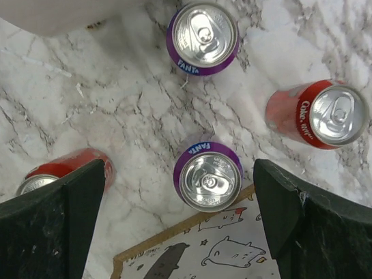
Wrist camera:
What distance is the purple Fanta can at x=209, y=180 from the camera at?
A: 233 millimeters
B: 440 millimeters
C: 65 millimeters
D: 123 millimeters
A
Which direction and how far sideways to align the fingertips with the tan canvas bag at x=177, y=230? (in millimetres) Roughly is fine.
left 12 millimeters
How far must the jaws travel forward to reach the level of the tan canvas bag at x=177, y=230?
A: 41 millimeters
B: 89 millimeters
A
